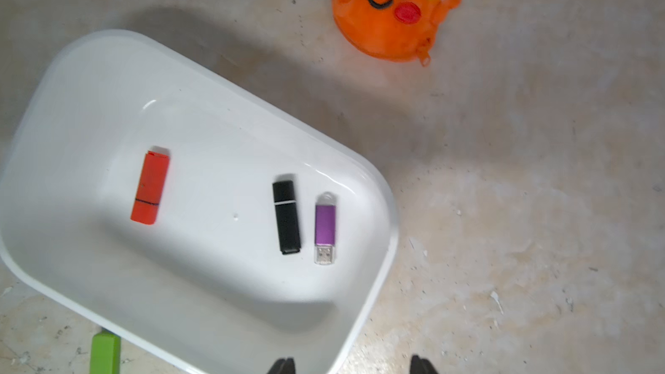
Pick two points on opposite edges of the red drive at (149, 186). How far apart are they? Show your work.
Physical size: about 5.6 cm
Endpoints: (141, 223), (158, 153)
Size in the image = sqrt((158 - 141)^2 + (223 - 153)^2) = 72 px
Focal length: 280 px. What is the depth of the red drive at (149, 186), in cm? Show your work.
Distance from the camera = focal length * physical size / size in the image = 280 * 5.6 / 72 = 21.8 cm
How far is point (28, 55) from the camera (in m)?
0.24
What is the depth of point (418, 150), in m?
0.24
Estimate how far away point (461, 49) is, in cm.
24.5
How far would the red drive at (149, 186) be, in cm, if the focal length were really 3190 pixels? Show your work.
Distance from the camera = focal length * physical size / size in the image = 3190 * 5.6 / 72 = 248.1 cm
